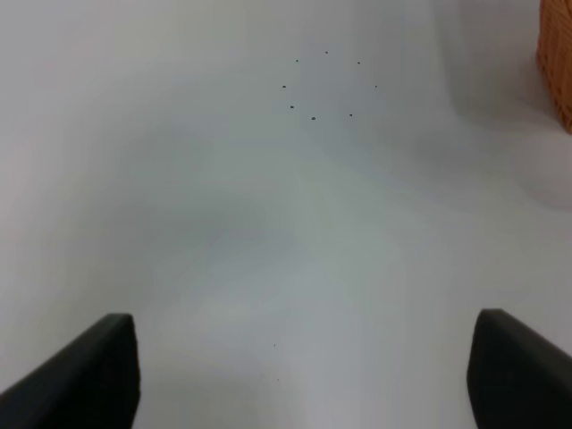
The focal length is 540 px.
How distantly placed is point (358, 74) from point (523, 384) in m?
0.441

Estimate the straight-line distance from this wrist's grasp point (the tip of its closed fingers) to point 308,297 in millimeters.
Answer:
267

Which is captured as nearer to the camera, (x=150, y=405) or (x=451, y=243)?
(x=150, y=405)

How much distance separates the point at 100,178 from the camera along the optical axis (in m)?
0.444

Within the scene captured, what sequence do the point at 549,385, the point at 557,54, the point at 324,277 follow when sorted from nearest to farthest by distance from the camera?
1. the point at 549,385
2. the point at 324,277
3. the point at 557,54

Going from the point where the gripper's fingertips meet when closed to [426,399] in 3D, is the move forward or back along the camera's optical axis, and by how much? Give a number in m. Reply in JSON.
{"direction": "forward", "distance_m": 0.229}

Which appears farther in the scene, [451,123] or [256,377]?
[451,123]

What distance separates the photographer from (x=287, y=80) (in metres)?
0.503

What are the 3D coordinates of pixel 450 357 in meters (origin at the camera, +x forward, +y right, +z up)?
(0.367, 0.107, -0.094)

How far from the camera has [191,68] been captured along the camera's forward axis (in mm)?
512

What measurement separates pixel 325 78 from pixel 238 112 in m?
0.090

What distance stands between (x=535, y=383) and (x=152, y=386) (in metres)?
0.305

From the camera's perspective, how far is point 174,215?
1.396 ft

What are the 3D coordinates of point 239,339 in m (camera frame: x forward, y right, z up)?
(0.373, -0.035, -0.084)

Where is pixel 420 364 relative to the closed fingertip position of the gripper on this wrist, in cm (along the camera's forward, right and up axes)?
(24.0, 8.3, -6.8)

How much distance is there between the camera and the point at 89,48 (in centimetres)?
52.5

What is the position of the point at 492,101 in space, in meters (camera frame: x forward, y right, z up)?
(0.489, 0.179, 0.104)

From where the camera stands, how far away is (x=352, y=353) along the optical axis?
36.8 centimetres

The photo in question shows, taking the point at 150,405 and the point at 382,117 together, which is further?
the point at 382,117

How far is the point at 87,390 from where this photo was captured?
97 mm

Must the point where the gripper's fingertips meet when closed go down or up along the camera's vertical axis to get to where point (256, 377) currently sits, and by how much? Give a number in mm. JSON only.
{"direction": "down", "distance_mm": 76}

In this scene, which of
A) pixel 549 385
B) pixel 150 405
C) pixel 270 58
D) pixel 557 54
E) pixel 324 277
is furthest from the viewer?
pixel 270 58

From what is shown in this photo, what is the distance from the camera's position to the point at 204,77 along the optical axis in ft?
1.658

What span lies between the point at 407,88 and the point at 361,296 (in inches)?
8.41

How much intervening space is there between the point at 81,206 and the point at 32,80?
154 millimetres

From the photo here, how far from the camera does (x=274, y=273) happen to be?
39.9 cm
